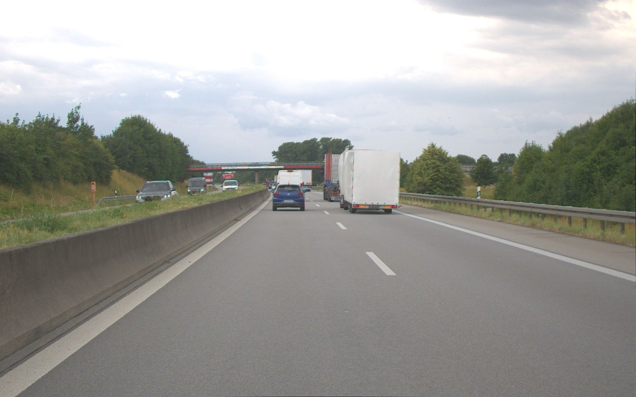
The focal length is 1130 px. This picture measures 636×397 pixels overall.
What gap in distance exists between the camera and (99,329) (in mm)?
11486

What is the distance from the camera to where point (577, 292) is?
1546 centimetres

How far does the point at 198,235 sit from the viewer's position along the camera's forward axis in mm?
26171

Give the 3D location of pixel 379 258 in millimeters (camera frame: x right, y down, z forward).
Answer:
(1226, 1224, 21903)

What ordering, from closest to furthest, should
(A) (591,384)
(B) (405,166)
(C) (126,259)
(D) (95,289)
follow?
(A) (591,384), (D) (95,289), (C) (126,259), (B) (405,166)

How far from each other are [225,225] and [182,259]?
12.6 m

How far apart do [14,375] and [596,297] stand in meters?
8.55

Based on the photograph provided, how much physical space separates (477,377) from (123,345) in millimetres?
3376

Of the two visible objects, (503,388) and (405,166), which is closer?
(503,388)

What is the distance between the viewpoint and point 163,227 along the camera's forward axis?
21.1 m

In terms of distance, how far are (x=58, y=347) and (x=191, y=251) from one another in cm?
1347

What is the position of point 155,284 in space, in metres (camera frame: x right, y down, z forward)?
(-2.30, 1.29, 16.32)

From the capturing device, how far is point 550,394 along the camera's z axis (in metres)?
8.04

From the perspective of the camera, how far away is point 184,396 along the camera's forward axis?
7.97m

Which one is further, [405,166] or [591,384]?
[405,166]

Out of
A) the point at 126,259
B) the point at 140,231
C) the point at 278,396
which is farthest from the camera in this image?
the point at 140,231

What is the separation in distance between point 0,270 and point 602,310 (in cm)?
699

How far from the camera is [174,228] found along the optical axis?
22679 mm

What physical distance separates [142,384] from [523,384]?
284 cm

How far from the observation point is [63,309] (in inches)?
461

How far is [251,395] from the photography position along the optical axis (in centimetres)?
795

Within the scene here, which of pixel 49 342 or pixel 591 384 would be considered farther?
pixel 49 342

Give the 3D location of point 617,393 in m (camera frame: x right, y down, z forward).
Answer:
(2.15, 1.41, 8.09)
